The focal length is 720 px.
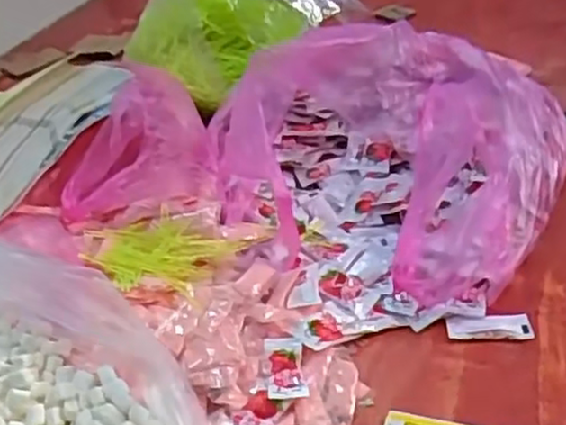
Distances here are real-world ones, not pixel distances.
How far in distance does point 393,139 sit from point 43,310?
372 mm

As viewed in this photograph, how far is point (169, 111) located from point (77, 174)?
0.114 meters

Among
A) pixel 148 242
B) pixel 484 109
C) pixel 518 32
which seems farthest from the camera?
pixel 518 32

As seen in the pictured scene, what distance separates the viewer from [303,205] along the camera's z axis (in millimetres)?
682

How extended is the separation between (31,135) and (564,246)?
1.630 ft

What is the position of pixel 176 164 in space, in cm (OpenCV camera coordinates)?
(-9.6, -4.4, 64.9)

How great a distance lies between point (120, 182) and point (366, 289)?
9.19 inches

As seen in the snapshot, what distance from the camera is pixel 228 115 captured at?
703mm

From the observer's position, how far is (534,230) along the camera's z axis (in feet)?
1.958

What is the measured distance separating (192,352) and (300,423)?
0.096 m

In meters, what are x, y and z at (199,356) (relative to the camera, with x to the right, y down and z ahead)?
(-0.060, 0.103, 0.515)

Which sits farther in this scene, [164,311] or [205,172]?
[205,172]

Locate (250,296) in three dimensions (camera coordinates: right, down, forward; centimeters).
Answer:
(-2.5, 6.5, 55.8)

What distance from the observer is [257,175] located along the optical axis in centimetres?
58.1

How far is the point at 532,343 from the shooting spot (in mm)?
533

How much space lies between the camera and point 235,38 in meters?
0.879

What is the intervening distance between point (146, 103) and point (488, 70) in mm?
331

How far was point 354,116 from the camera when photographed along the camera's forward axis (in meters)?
0.706

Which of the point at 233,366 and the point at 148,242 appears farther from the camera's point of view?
the point at 148,242

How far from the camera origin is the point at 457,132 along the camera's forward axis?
66.4cm

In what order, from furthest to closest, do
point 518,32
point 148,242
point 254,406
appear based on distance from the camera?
point 518,32 > point 148,242 > point 254,406

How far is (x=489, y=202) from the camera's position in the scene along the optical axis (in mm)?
555
